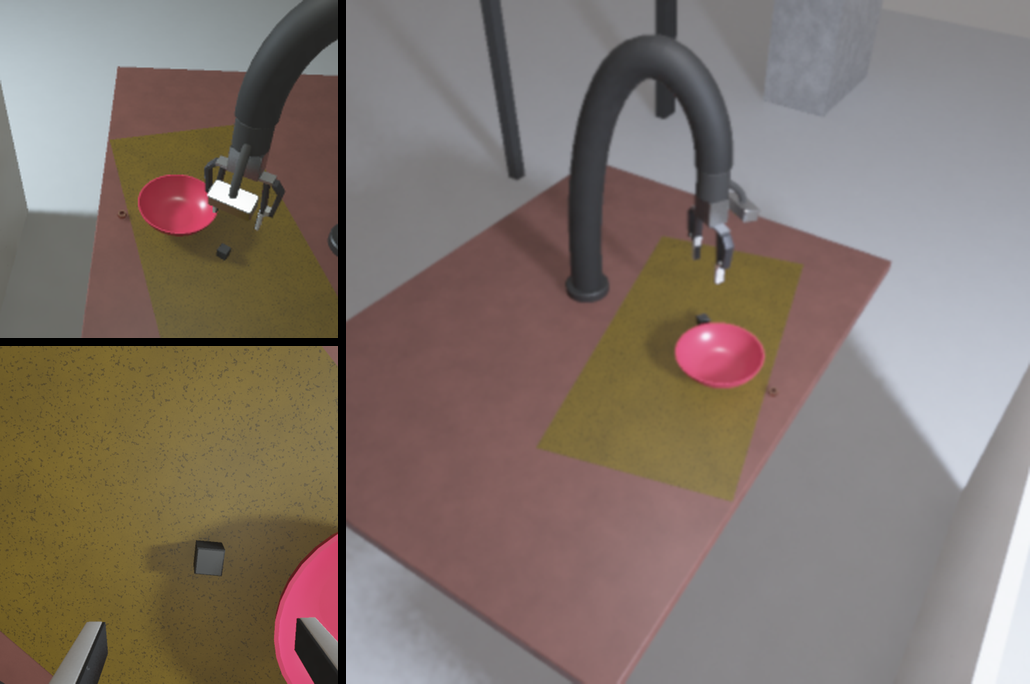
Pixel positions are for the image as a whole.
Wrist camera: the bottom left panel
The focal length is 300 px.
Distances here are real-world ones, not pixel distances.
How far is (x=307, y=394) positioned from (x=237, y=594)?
159mm

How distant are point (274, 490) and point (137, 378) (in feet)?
0.421

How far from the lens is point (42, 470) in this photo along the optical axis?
22.5cm

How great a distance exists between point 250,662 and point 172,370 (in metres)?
0.240

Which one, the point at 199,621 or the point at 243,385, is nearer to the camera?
the point at 243,385

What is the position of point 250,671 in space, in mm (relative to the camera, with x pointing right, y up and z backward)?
(70, -134, -252)

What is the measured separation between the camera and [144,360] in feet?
0.675

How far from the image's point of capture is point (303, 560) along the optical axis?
19.1 cm

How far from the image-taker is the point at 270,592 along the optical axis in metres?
0.237

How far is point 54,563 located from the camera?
0.787 feet

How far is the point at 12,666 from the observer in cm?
26.2

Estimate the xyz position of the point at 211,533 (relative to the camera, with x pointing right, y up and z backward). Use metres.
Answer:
(0.034, -0.014, -0.229)

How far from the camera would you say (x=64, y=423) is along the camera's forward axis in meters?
0.217

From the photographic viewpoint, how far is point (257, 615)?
0.241 meters

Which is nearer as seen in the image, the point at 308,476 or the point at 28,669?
the point at 308,476

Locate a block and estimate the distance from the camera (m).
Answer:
(208, 558), 0.212 m

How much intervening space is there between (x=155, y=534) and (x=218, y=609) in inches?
3.21
